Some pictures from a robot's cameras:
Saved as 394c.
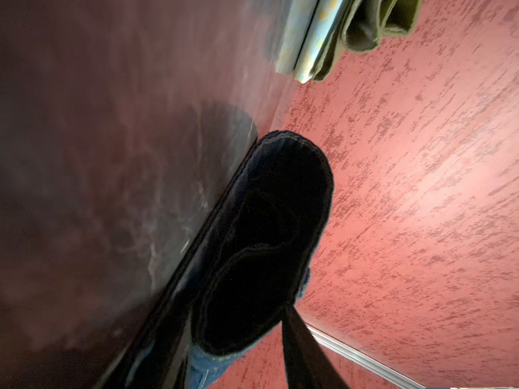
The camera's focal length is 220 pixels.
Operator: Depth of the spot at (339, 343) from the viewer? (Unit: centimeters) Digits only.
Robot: 96.3
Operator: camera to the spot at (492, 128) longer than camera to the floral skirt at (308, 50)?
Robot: yes
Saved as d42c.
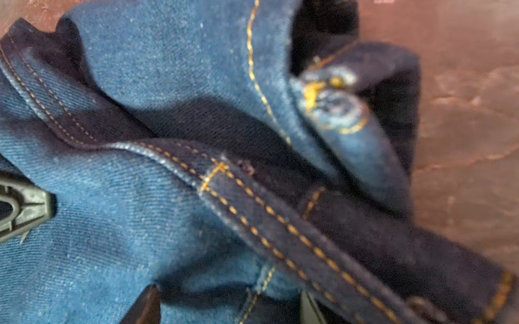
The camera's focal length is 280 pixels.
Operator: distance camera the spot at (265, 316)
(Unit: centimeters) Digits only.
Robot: 9.5
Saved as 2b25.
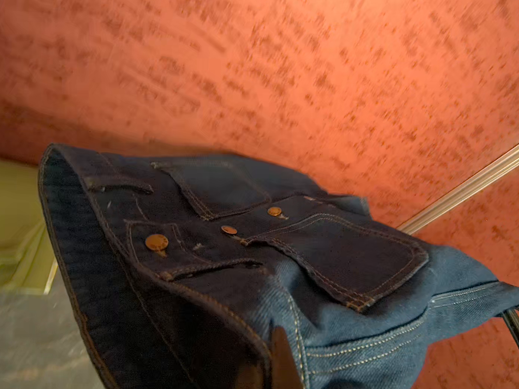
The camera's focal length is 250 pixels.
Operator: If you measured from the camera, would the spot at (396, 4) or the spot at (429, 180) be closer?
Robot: spot at (396, 4)
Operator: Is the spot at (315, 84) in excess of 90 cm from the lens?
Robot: no
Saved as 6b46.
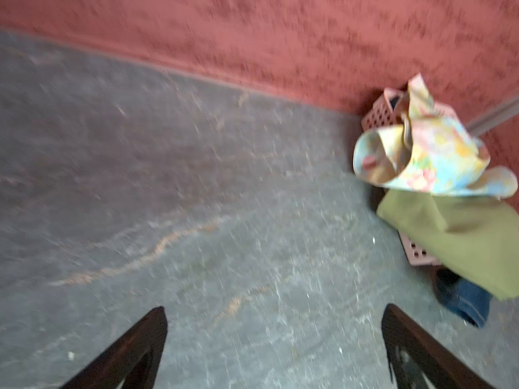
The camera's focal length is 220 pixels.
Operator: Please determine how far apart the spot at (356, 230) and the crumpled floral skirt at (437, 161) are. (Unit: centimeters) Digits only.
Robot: 16.5
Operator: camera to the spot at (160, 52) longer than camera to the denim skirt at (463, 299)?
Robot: yes
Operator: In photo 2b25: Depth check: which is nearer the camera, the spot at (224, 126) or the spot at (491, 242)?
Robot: spot at (224, 126)
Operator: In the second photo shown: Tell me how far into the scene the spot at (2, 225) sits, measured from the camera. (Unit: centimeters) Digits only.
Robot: 11.1
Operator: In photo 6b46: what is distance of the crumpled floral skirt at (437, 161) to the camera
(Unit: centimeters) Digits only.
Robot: 32.8
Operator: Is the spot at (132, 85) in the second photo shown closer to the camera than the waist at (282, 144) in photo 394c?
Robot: yes
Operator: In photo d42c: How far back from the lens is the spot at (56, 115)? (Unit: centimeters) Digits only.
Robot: 10.8
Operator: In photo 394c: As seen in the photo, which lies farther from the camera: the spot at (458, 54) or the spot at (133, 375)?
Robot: spot at (458, 54)
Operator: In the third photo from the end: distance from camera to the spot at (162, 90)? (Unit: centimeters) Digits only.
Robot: 10.2
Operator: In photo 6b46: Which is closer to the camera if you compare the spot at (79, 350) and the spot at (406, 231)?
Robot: spot at (79, 350)
